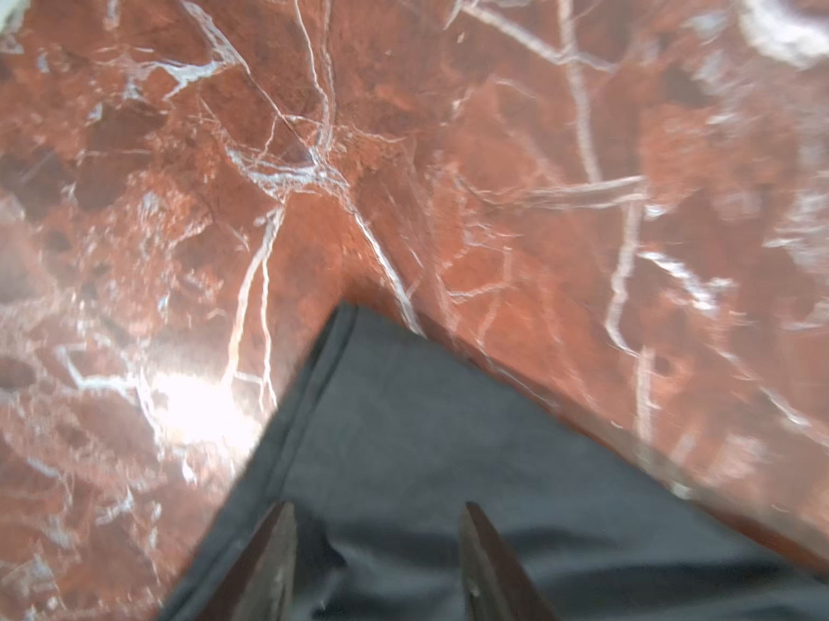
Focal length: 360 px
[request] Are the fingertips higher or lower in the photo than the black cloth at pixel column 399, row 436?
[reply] lower
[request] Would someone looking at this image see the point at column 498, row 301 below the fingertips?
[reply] no
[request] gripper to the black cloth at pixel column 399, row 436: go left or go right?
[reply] right
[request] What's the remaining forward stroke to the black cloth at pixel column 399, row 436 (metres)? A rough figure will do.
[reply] 0.07
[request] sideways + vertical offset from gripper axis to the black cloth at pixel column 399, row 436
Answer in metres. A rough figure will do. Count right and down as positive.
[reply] 0.01, 0.04
